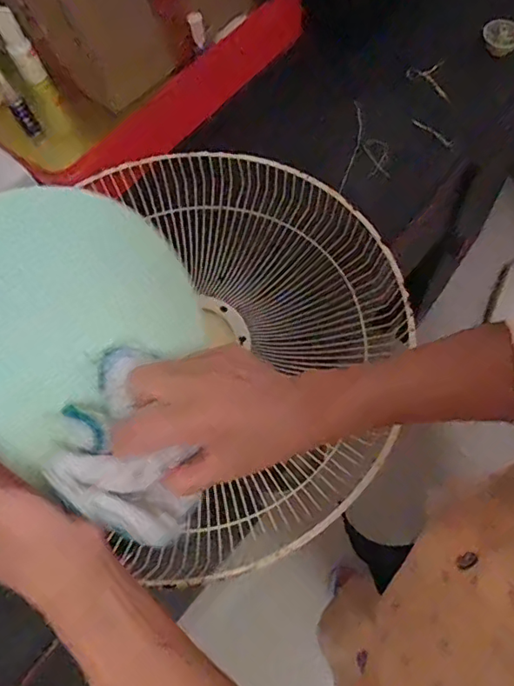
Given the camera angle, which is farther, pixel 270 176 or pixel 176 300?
pixel 270 176

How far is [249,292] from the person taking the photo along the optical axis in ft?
2.151

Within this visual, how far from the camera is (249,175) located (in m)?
0.615

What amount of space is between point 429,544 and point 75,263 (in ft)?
0.993

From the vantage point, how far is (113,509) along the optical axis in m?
0.320

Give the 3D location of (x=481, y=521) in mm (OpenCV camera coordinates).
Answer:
(142, 112, 328)

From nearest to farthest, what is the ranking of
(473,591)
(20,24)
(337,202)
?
(473,591) → (337,202) → (20,24)

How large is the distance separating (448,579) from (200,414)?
17.6 centimetres

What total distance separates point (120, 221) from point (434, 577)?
307mm

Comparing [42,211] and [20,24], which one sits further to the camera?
[20,24]

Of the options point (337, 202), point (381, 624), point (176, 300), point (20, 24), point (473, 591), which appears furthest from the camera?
point (20, 24)

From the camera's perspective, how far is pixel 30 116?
2.401 feet

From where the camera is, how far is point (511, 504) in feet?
1.026

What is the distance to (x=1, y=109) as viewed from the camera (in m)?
0.736

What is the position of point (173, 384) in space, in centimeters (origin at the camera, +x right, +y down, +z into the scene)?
(-4.8, 2.4, 31.9)

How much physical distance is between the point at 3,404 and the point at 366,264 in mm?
382

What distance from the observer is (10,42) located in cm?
71.6

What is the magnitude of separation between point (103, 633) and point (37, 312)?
19.0 centimetres

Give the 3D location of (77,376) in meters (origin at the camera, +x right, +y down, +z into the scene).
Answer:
(-0.112, 0.021, 0.353)

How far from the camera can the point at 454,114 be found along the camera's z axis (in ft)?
4.613

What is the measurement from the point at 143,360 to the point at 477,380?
21.8cm

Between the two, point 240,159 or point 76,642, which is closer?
point 76,642

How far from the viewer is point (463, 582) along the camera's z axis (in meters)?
0.295
